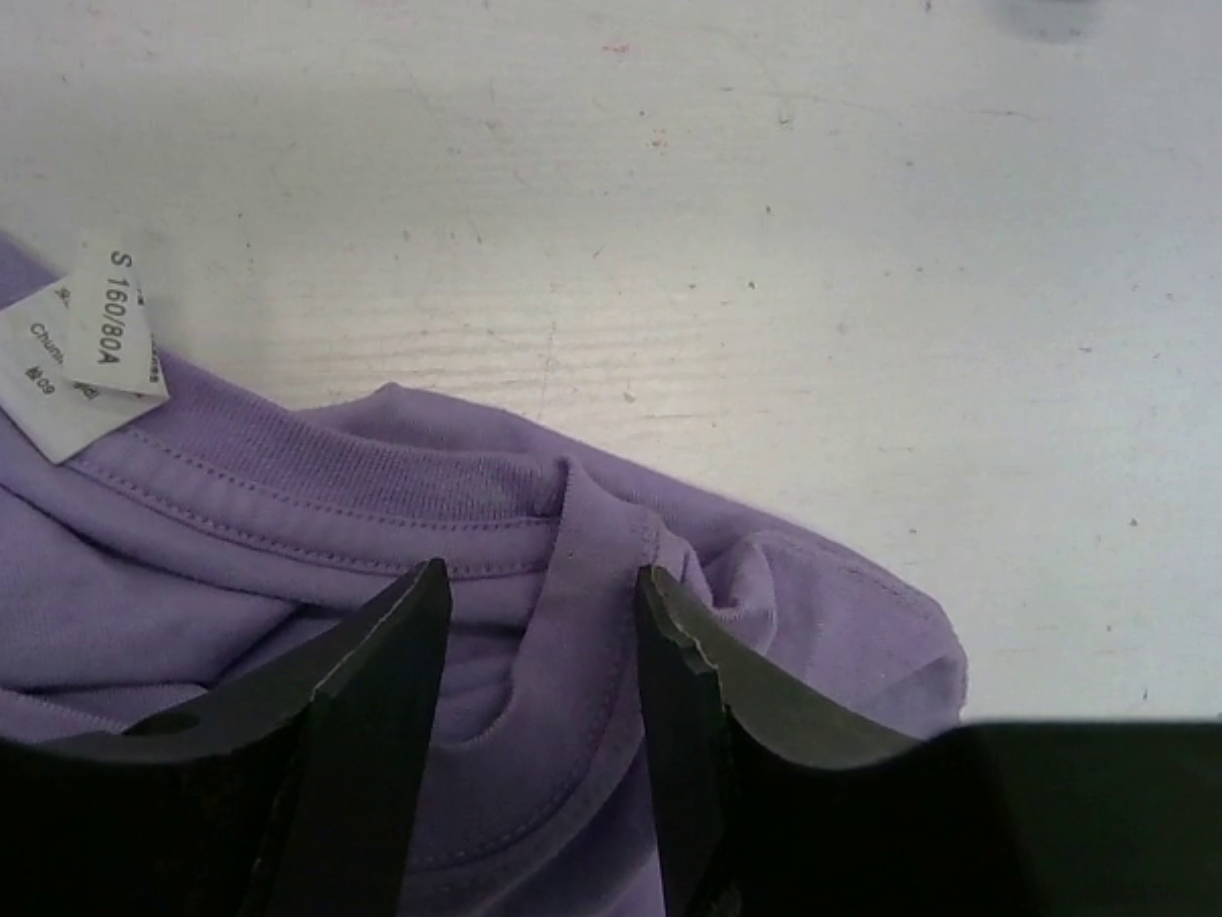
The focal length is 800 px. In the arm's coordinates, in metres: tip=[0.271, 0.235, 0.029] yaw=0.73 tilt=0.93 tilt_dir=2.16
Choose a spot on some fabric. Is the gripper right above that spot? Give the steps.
Fabric: pixel (104, 586)
Spot straight below the gripper: (539, 584)
Error right in the image: about -0.074 m
Error up in the image: about 0.001 m
Image right, in the arm's axes = (cos(yaw), sin(yaw)) = (cos(0.73), sin(0.73)) = (0.745, 0.667)
Image up, in the arm's axes = (-sin(yaw), cos(yaw)) = (-0.667, 0.745)
Move = error right * image right + error up * image up = -0.074 * (0.745, 0.667) + 0.001 * (-0.667, 0.745) = (-0.056, -0.049) m
New position = tip + move = (0.271, 0.235) + (-0.056, -0.049) = (0.215, 0.186) m
Distance to move = sqrt((-0.056)^2 + (-0.049)^2) = 0.074 m
Lined up (within 0.02 m)? 0.074 >= 0.02, so no
